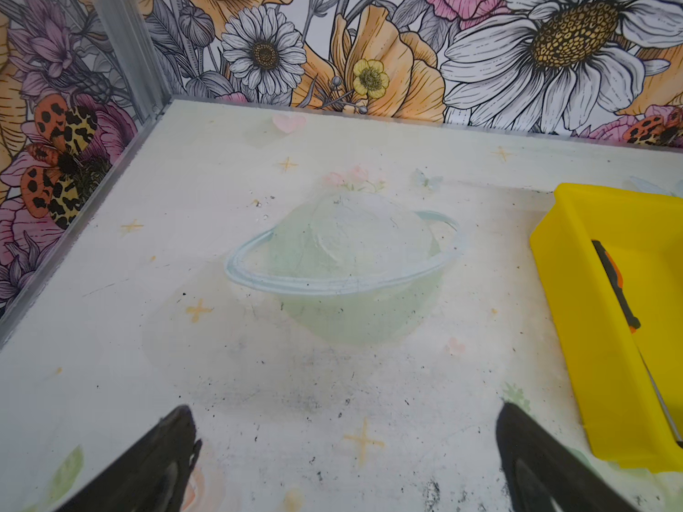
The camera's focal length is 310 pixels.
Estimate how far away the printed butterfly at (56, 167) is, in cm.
38.8
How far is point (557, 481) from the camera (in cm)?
7.0
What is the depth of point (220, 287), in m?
0.310
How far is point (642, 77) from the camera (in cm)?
46.8
